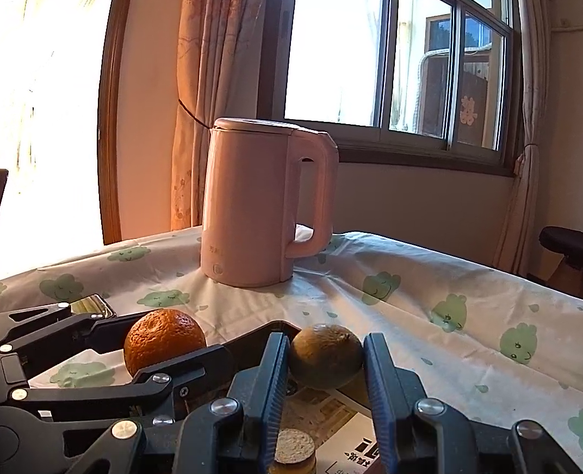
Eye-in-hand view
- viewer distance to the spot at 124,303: 37.7 centimeters
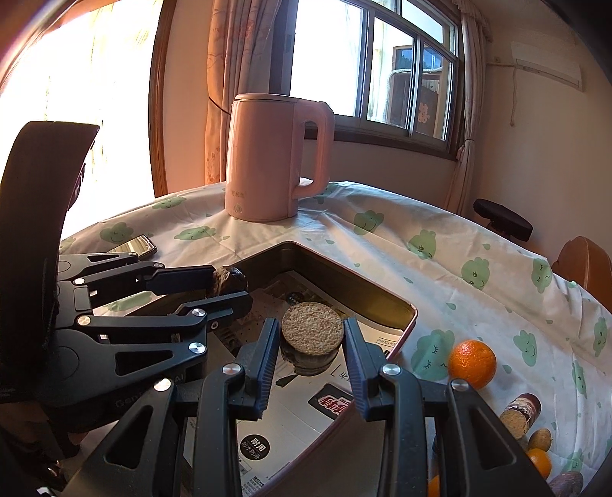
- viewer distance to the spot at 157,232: 33.1 centimeters
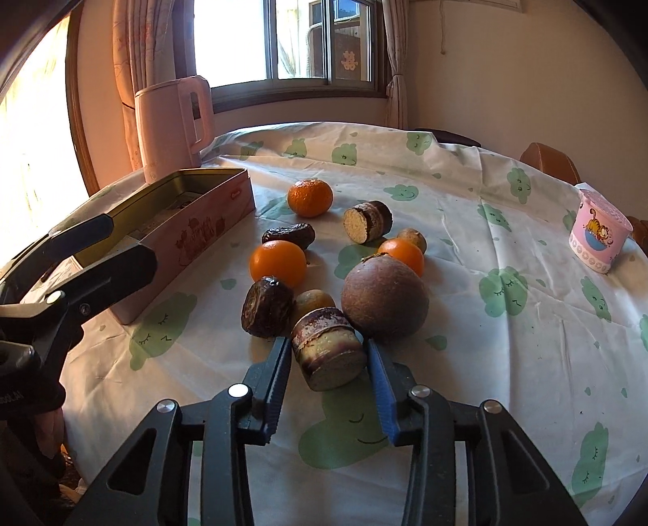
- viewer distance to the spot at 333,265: 19.2 centimeters
